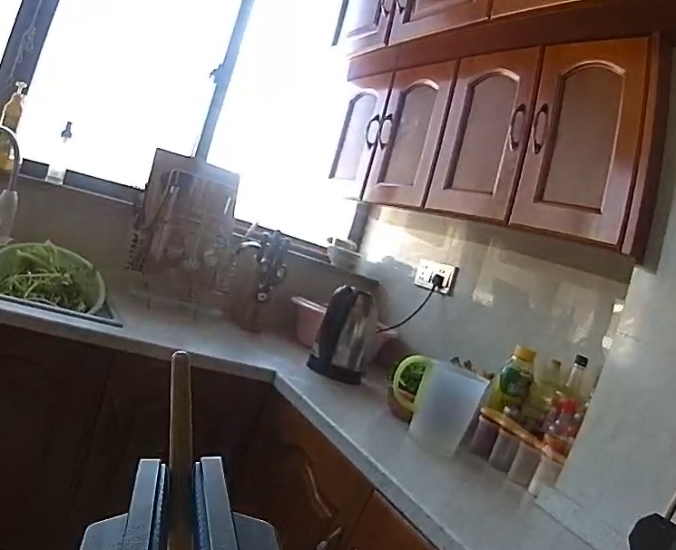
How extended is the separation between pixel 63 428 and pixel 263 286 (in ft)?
2.333

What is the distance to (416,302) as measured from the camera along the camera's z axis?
5.764ft

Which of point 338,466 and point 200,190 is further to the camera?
point 200,190

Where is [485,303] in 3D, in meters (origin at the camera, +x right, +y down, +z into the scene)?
(0.412, 0.069, 1.509)

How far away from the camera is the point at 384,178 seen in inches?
62.37

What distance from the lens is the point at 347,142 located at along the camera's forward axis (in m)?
1.792

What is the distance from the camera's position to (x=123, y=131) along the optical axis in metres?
1.661

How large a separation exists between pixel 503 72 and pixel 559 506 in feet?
3.013

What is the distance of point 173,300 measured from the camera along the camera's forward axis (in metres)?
1.481

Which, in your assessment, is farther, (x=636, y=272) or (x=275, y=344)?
(x=275, y=344)

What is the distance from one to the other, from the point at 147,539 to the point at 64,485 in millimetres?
1186

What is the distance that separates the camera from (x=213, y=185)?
1486mm

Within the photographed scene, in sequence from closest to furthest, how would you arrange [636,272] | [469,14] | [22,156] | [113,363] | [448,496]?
[448,496], [636,272], [113,363], [469,14], [22,156]

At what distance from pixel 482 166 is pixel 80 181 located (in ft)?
3.741

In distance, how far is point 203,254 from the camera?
1.491 m

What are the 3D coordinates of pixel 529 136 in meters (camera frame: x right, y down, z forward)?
(0.421, -0.292, 1.126)

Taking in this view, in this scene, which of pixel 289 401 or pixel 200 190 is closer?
pixel 289 401

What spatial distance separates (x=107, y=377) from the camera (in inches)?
41.58

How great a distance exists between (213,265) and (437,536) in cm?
102.7

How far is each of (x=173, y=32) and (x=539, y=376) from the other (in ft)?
4.967

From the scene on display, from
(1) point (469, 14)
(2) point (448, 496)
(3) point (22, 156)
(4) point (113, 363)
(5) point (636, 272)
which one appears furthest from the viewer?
(3) point (22, 156)

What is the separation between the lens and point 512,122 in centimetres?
116.9

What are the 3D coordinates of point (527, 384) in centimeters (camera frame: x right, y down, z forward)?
(45.6, 23.8, 125.0)
